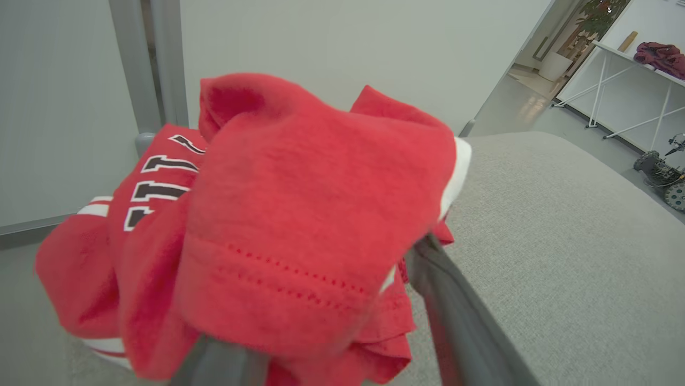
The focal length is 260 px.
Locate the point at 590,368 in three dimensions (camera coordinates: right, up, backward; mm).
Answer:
(212, -151, -211)

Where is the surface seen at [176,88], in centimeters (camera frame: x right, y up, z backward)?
(-27.9, 17.4, -43.6)

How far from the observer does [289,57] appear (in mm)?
496

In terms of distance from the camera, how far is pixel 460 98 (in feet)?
2.928

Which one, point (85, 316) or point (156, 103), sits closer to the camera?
point (85, 316)

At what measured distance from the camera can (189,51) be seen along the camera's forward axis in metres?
0.408

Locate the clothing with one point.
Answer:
(300, 224)

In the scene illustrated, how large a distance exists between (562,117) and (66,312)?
3777 mm

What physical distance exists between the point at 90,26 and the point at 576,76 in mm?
4078

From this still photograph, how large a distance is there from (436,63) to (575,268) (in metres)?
0.601

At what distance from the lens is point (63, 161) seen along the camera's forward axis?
0.412 metres

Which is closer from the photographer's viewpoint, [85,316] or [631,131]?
[85,316]

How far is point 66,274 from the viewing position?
126 mm

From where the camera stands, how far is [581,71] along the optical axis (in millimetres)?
2821

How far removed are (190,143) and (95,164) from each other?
1.414ft

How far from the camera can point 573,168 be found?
0.565m

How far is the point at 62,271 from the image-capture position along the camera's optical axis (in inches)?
4.96

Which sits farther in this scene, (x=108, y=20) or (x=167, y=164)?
(x=108, y=20)
